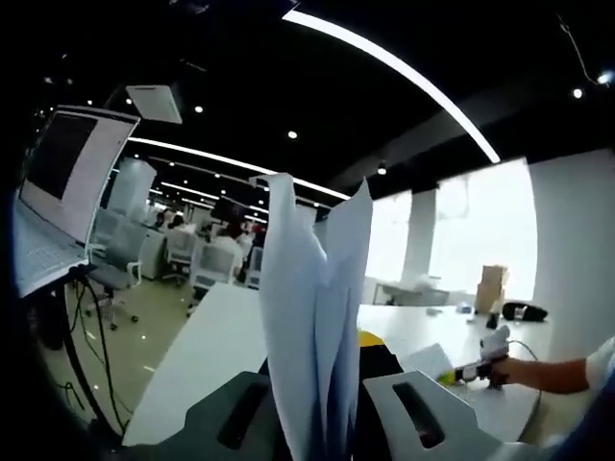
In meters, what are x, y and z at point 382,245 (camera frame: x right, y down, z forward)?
(1.199, 0.294, 4.151)

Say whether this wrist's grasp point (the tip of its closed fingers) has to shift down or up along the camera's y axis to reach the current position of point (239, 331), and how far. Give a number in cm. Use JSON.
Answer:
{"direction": "down", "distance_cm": 22.4}

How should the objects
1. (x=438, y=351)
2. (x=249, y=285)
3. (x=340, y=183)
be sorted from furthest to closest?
(x=340, y=183) → (x=249, y=285) → (x=438, y=351)

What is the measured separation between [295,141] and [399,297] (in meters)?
3.145

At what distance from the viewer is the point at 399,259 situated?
3577 millimetres

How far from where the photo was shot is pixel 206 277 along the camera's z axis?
1957 millimetres

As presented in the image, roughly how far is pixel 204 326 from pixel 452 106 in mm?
2255

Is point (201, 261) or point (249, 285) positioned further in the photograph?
point (249, 285)

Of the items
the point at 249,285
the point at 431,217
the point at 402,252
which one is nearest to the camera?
the point at 249,285

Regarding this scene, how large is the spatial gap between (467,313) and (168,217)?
5.014 metres

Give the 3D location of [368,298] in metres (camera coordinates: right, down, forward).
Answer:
(0.833, 1.310, 3.765)

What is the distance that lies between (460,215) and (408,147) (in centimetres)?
130.5

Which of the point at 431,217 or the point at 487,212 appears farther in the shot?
the point at 431,217

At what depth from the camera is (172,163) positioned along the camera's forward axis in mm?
4560

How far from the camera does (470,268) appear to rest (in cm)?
222.2

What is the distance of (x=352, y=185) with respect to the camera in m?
4.587

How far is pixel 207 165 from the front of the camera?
4695mm

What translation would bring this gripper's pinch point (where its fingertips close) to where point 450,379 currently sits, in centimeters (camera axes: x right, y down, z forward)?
(27.9, 28.0, 16.9)

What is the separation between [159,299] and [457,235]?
4349 mm

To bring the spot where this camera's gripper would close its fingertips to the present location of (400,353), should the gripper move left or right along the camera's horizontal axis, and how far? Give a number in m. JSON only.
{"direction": "right", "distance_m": 0.229}

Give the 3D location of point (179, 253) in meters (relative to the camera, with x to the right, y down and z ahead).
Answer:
(-2.430, 0.358, 2.689)

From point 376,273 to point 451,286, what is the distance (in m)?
1.813

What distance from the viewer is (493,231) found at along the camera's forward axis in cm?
200.4

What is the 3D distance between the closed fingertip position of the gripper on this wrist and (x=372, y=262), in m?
4.341

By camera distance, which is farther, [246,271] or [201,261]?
[246,271]

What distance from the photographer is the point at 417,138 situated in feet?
8.011

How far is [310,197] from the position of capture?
5.418 meters
